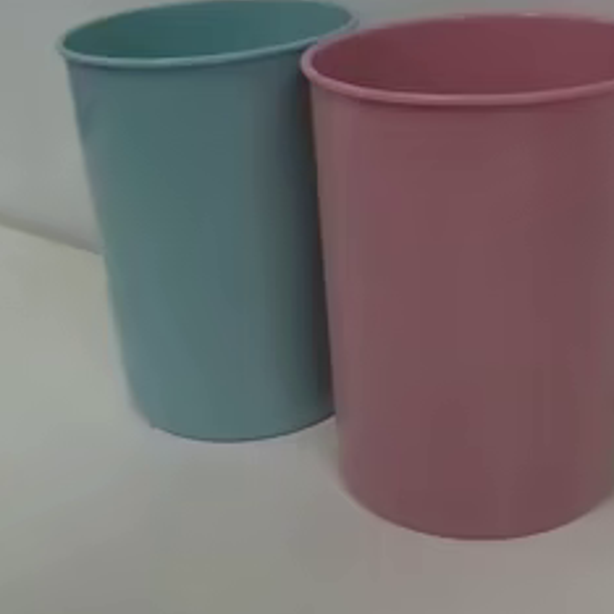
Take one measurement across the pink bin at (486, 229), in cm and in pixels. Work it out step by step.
Real size: about 26.5 cm
Edge pixels: (488, 17), (488, 536)
Size in the image = 536 - 17 = 519 px
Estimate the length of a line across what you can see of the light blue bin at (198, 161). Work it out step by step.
Real size: about 26.3 cm
Edge pixels: (205, 1), (205, 436)
Size in the image = 436 - 1 = 435 px
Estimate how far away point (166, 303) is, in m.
0.579
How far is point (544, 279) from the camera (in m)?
0.447
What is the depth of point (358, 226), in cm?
46.7
